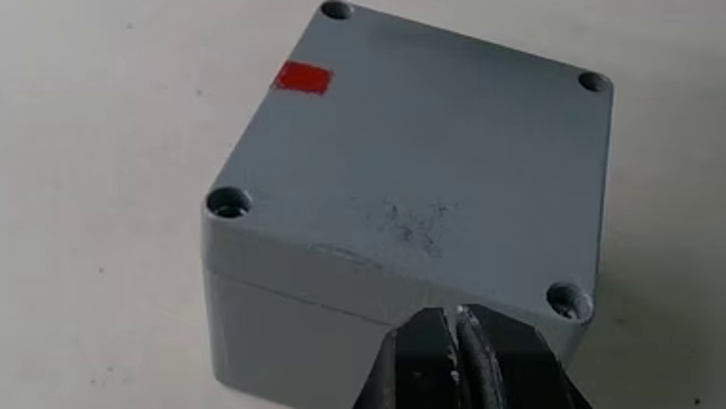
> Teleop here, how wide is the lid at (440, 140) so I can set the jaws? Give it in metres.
Approximately 0.069 metres
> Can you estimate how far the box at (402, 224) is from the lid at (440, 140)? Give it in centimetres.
Approximately 2.5 centimetres
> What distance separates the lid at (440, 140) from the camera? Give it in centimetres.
Approximately 15.1 centimetres
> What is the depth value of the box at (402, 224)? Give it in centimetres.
Approximately 13.5 centimetres
